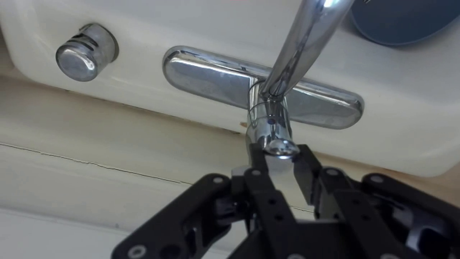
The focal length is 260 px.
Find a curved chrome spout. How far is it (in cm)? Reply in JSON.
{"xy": [321, 13], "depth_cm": 16.0}
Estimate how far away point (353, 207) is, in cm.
9.4
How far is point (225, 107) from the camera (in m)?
0.349
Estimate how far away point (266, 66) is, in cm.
31.1
